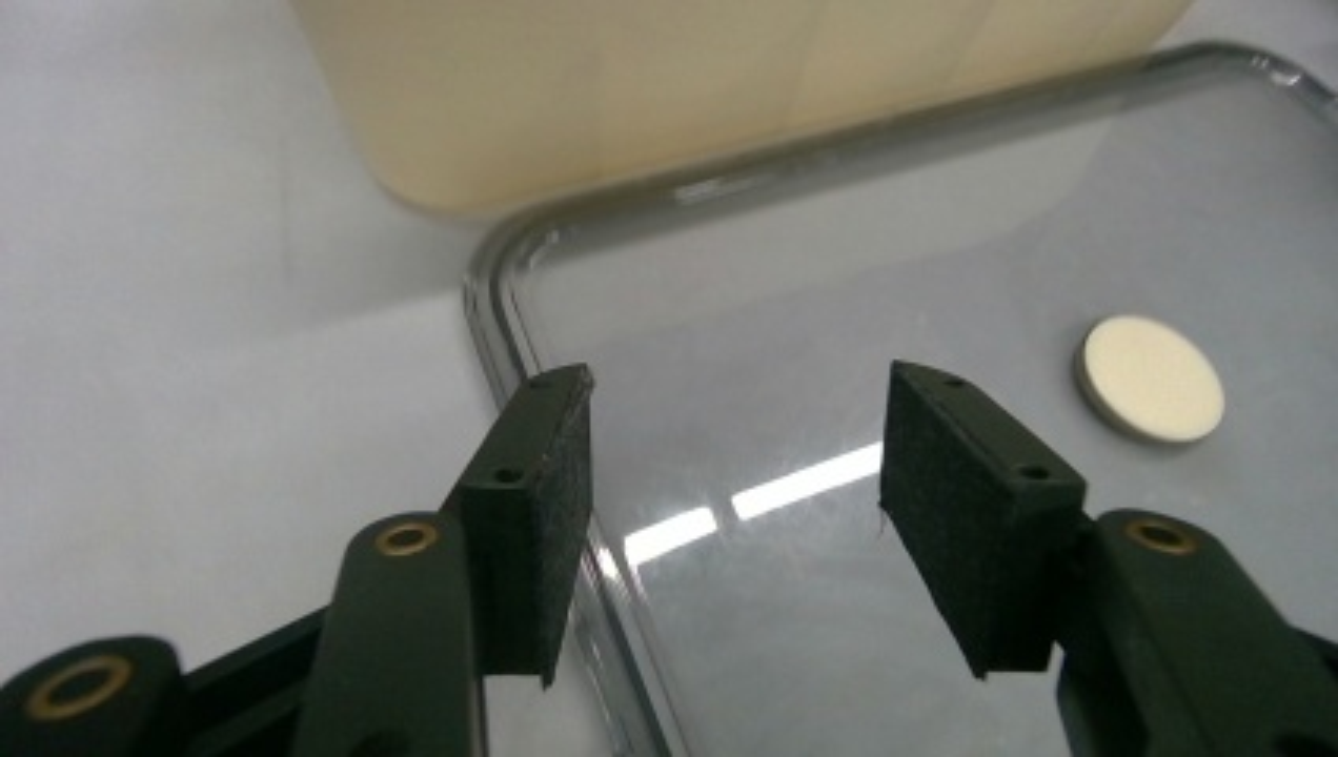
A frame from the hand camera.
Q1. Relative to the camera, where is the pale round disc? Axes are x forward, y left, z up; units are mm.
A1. (170, -120, -1)

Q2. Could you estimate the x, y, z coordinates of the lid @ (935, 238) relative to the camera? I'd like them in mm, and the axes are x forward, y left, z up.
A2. (194, -75, 40)

